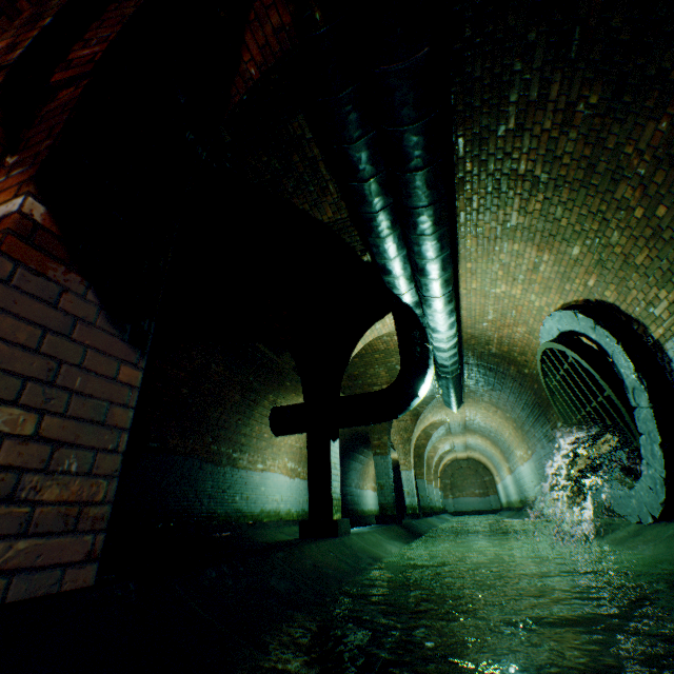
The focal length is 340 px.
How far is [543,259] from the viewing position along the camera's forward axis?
5383 mm

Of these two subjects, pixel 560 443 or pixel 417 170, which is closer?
pixel 417 170

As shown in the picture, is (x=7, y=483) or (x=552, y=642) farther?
(x=552, y=642)

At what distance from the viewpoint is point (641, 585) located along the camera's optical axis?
9.14 ft

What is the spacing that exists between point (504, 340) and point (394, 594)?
7.00 m

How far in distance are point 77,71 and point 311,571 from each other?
395 cm

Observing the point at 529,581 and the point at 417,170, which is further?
the point at 529,581

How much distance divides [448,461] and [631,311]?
2932 cm

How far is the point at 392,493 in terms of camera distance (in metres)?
9.72

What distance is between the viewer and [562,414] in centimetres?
673

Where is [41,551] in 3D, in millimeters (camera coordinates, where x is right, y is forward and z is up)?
(-942, 1075, -684)

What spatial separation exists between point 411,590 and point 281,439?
11395 mm

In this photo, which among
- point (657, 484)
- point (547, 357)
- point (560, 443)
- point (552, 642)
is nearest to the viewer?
point (552, 642)

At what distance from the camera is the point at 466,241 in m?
5.81

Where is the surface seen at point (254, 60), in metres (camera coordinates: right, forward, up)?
(-0.61, 2.47, 2.03)

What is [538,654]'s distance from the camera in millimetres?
1935

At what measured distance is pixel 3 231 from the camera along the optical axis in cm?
117

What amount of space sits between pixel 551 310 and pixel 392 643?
609cm

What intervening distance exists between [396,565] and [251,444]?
28.4 ft

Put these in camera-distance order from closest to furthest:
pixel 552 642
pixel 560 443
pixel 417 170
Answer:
pixel 552 642 < pixel 417 170 < pixel 560 443

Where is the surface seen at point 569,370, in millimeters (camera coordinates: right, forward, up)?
(3868, 5613, -553)

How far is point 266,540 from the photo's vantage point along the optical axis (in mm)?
10430

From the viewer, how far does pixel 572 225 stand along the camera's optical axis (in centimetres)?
453
